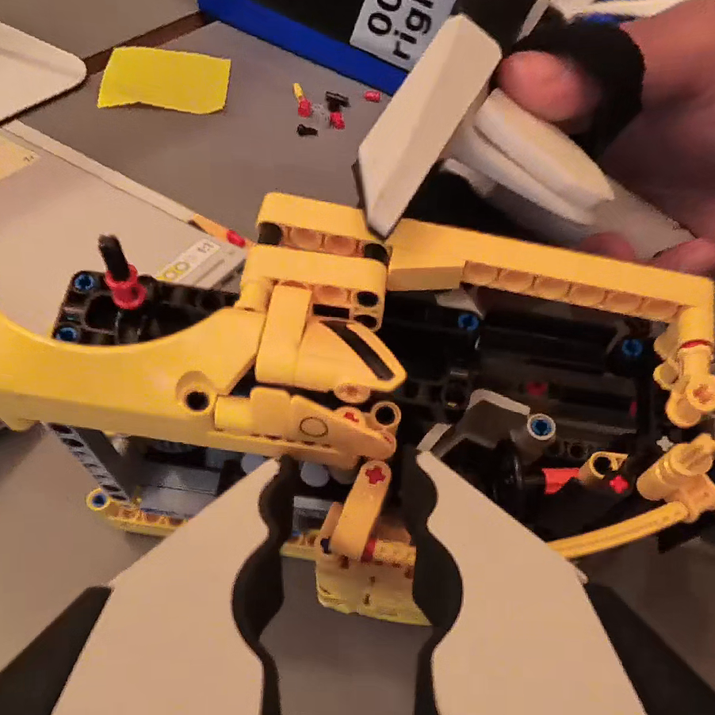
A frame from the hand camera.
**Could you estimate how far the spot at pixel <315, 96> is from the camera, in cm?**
Roughly 49cm

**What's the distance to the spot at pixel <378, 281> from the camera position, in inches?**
Roughly 6in

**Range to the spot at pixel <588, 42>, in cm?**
Roughly 19cm

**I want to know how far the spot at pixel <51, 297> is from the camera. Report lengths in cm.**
Roughly 32cm

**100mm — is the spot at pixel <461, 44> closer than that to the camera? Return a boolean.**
False

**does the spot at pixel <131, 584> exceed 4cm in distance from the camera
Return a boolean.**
True

